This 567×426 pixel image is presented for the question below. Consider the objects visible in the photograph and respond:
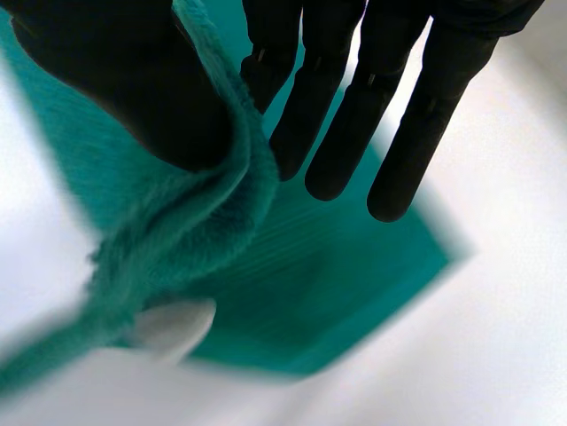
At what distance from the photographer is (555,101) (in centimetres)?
50.1

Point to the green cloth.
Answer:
[337, 284]

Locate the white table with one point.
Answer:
(496, 355)

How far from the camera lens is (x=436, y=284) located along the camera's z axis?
0.931 ft

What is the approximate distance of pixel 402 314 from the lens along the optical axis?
0.866 feet

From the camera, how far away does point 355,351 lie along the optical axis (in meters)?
0.245
